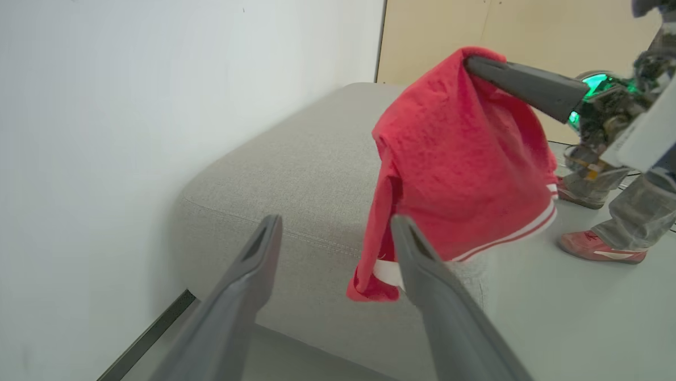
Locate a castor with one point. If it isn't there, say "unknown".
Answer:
unknown
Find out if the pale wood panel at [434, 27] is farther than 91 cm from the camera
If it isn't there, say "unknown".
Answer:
yes
